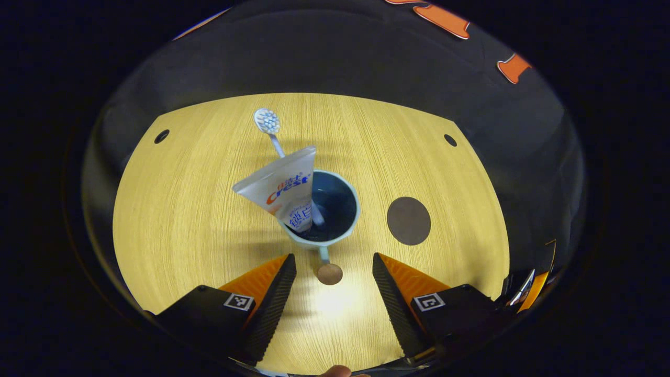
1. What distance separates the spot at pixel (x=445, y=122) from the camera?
In camera coordinates, the spot at pixel (x=445, y=122) has a depth of 50.0 centimeters.
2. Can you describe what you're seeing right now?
I see a wooden table with a blue cup holding a toothbrush and a tube of Crest toothpaste, a dark round disc beside it, and my two gripper fingers in front.
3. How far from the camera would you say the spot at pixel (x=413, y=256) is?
The camera sees the spot at pixel (x=413, y=256) at a depth of 23.9 centimeters.
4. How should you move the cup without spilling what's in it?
I should grip the cup firmly, keep it upright and move it slowly, since the items in it stick out over the rim and could tip it.
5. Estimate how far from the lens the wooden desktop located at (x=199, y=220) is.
Along the camera's viewing axis, the wooden desktop located at (x=199, y=220) is 20.6 centimeters out.
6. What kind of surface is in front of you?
It's a light, wood-grained tabletop.
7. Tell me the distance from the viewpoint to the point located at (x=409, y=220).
Seen from the camera, the point located at (x=409, y=220) lies at a depth of 26.7 centimeters.
